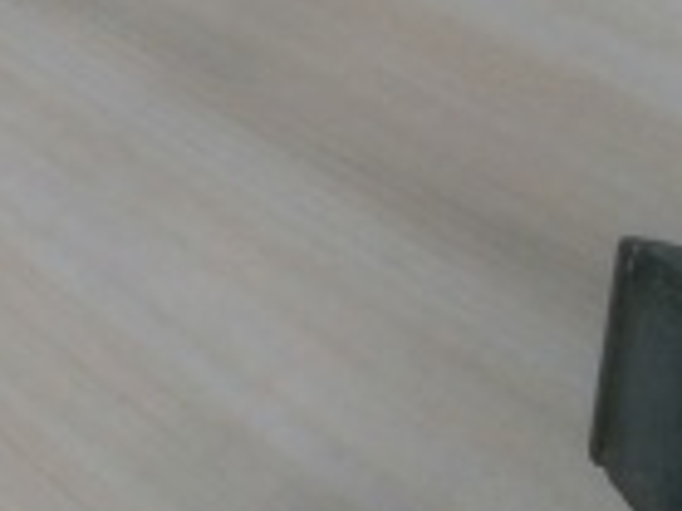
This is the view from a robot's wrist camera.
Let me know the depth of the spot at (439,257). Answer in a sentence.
The spot at (439,257) is at a depth of 168 millimeters.
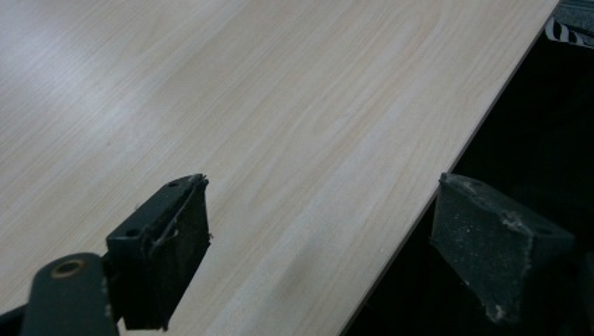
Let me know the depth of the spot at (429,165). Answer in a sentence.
The spot at (429,165) is at a depth of 137 millimeters.
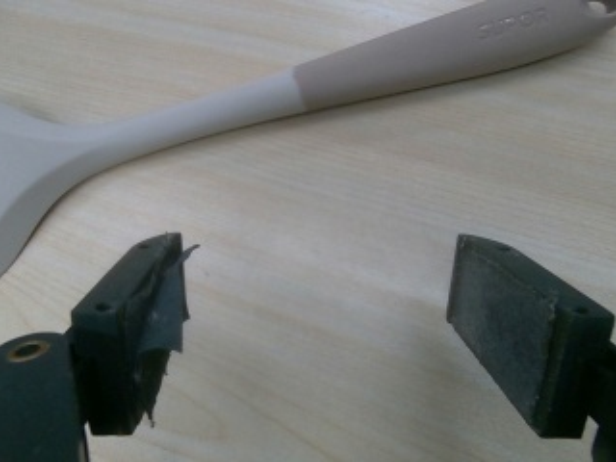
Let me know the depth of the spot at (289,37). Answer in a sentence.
The spot at (289,37) is at a depth of 172 millimeters.
